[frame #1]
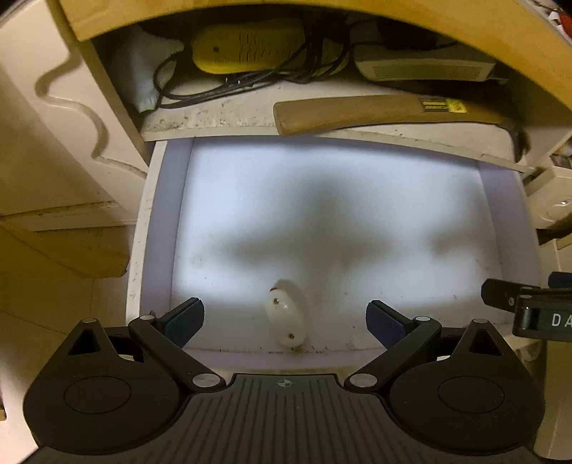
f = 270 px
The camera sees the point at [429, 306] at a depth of 252 mm.
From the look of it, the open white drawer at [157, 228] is 215 mm from the camera.
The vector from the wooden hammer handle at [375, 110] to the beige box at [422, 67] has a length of 88 mm.
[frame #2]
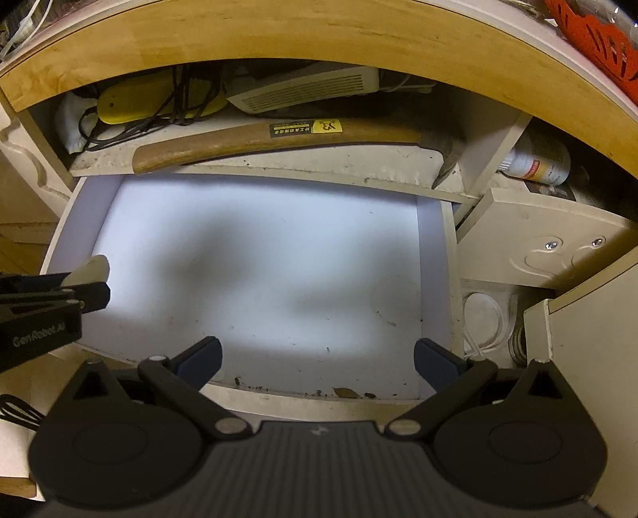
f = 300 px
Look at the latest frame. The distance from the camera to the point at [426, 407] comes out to 62 mm.
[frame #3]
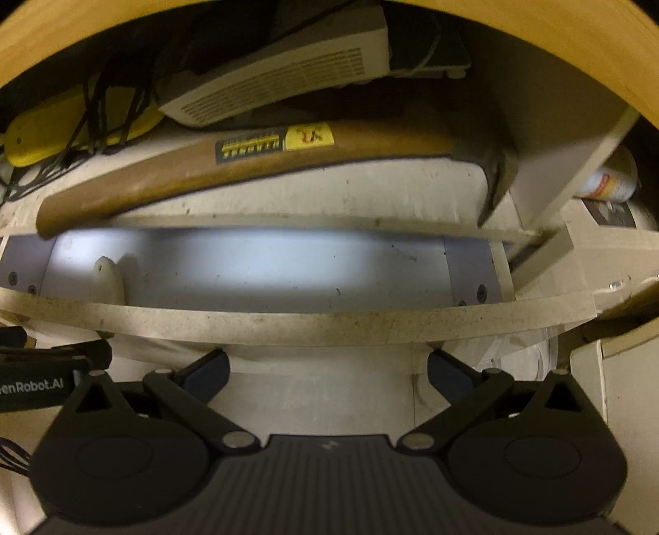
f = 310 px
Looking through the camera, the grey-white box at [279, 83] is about 150 mm away.
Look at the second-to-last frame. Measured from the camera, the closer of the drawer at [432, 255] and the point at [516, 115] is the point at [516, 115].
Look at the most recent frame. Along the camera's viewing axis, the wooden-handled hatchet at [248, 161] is 149 mm out.
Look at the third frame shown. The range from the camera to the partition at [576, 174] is 118 mm.
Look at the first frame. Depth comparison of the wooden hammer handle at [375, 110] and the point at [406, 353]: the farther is the wooden hammer handle at [375, 110].
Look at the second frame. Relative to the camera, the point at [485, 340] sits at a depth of 391 mm.
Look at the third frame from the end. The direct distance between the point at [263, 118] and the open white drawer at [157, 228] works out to 133 mm.
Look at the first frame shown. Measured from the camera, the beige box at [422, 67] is 197 mm away.
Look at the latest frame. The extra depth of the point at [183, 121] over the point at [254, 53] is 39 mm.
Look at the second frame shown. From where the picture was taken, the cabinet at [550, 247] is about 262 mm away.
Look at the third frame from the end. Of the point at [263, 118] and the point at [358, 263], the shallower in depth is the point at [263, 118].
